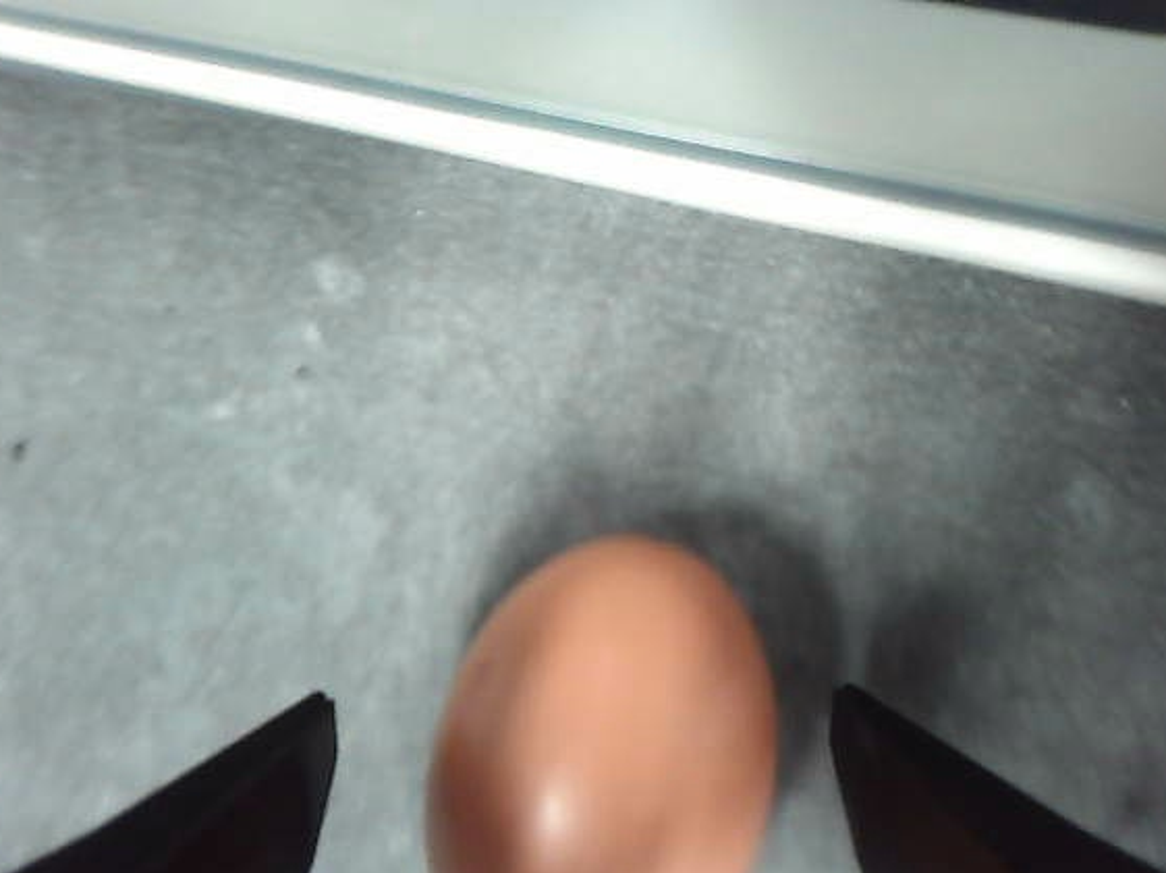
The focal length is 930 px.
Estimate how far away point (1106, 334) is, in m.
0.133
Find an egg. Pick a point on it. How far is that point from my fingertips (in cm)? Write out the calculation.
Where the fingertips would meet: pixel (590, 719), depth ≈ 12.3 cm
Egg: pixel (604, 751), depth ≈ 10.6 cm
Forward = object depth - fingertip depth = 10.6 - 12.3 = -1.7 cm
Right of the fingertips ≈ 0.1 cm
Down from the fingertips ≈ -0.1 cm
Distance = sqrt(forward^2 + right^2 + down^2) = sqrt((-1.7)^2 + 0.1^2 + (-0.1)^2) = 1.7 cm
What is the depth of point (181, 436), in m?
0.166
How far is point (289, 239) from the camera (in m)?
0.167
